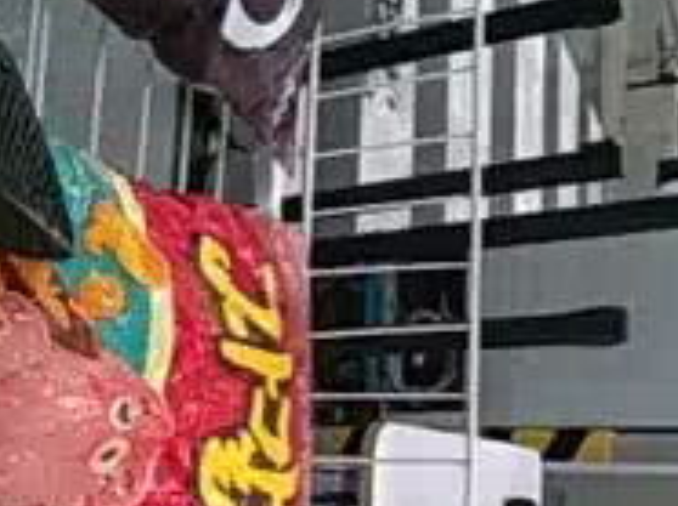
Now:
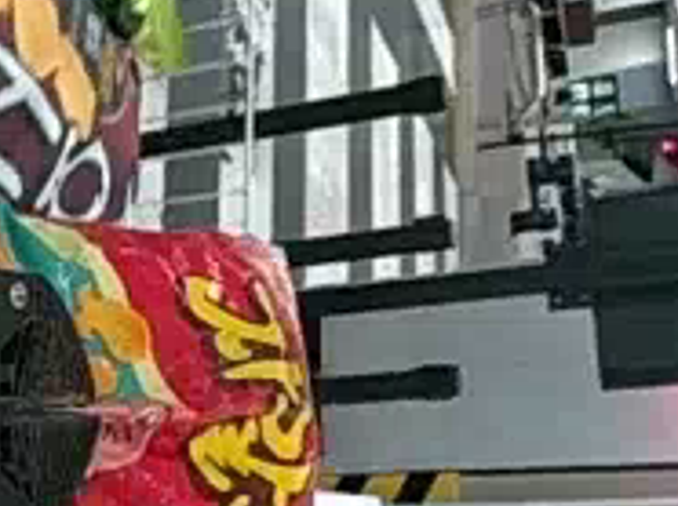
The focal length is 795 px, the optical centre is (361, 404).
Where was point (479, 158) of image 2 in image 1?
[628, 97]
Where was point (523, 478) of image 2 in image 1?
out of view
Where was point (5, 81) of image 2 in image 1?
out of view
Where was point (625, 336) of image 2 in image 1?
out of view
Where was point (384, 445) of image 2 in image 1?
[532, 399]
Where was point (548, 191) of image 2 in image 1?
out of view
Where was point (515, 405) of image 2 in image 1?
out of view
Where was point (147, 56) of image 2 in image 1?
out of view
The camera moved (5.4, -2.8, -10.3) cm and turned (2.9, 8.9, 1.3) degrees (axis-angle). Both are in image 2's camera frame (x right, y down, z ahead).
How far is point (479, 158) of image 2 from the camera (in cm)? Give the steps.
Same point in image 1: (628, 97)
Lens distortion: small
With the camera's turn undone = (628, 97) rotated by (-2.9, -8.9, -1.3) degrees = (487, 149)
Shift in y = 149 - 158 = -9 px, too small to triangulate
Depth by eye: about 706.2 cm
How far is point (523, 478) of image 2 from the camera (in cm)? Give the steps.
Same point in image 1: out of view, so can't triangulate
Depth by eye: about 204.0 cm
